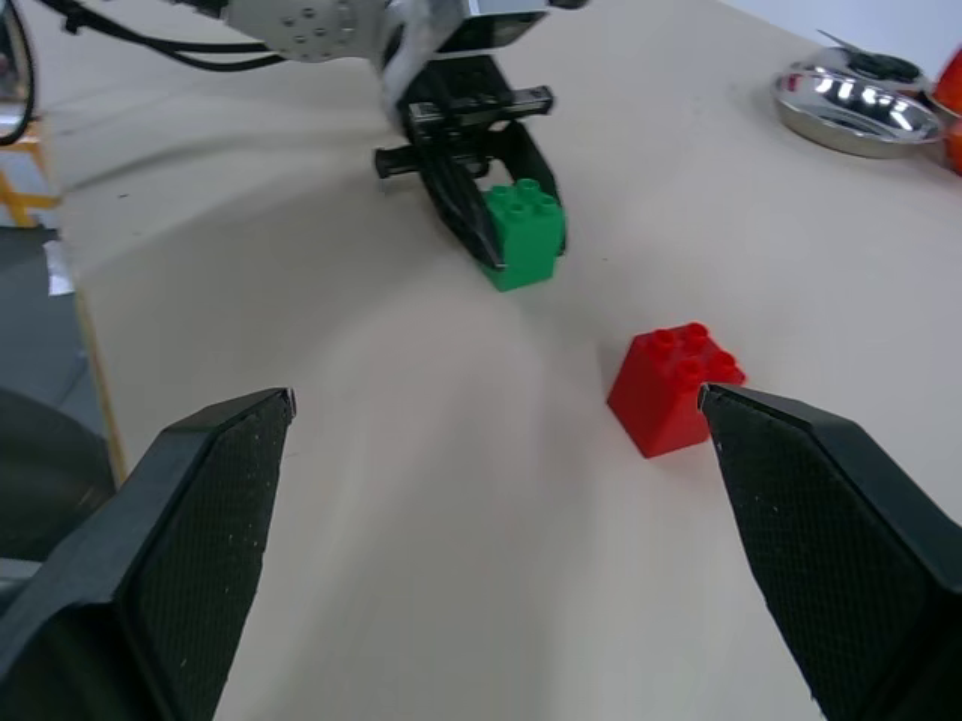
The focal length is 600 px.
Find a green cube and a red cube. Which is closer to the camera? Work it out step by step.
Green cube: at (529, 217), depth ≈ 27.1 cm
Red cube: at (666, 367), depth ≈ 21.1 cm
Depths: 21.1 < 27.1
Closer to the camera: red cube
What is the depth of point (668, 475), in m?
0.218
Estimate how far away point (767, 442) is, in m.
0.082
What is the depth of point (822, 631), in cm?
7.0
